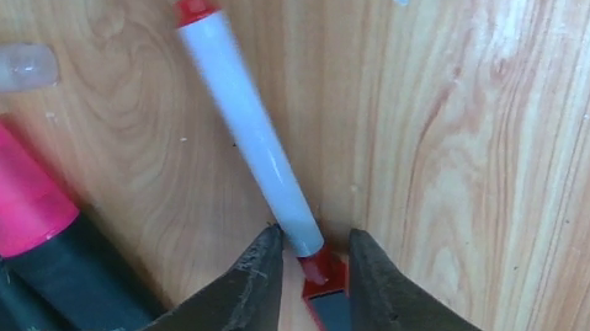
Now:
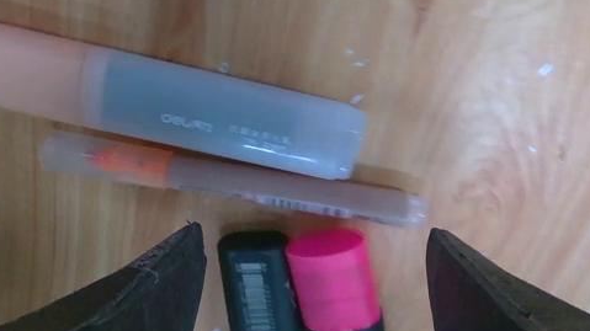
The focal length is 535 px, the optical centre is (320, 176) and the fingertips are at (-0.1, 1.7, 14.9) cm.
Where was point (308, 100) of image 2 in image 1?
out of view
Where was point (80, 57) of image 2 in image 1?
out of view
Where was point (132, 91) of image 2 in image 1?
out of view
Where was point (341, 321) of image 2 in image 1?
[17, 236]
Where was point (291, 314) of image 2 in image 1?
out of view
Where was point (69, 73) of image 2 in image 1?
out of view
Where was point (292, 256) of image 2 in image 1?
out of view
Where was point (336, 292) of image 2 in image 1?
out of view
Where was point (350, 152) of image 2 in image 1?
out of view
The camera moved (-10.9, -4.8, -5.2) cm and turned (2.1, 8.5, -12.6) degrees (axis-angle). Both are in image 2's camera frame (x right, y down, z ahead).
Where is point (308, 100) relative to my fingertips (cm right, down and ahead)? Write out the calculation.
In image 1: out of view, so can't triangulate
Depth by eye ≈ 15.3 cm
Right of the camera = (x - centre x) × depth / focal length = (308 - 320) × 15.3 / 535 = -0.3 cm
Down from the camera = (y - centre y) × depth / focal length = (100 - 176) × 15.3 / 535 = -2.2 cm
From the fingertips = (right, down, depth) - fingertips = (-0.3, -2.2, 15.3) - (-0.1, 1.7, 14.9) = (-0.2, -3.9, 0.4) cm
If I closed now, would that point be between the fingertips? no
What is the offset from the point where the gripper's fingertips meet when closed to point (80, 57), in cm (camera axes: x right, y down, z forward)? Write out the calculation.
In image 1: out of view, so can't triangulate
Depth by eye ≈ 14.4 cm
Right of the camera = (x - centre x) × depth / focal length = (80 - 320) × 14.4 / 535 = -6.5 cm
Down from the camera = (y - centre y) × depth / focal length = (57 - 176) × 14.4 / 535 = -3.2 cm
From the fingertips = (right, down, depth) - fingertips = (-6.5, -3.2, 14.4) - (-0.1, 1.7, 14.9) = (-6.4, -4.9, -0.5) cm
If I closed now, would that point be between the fingertips? no
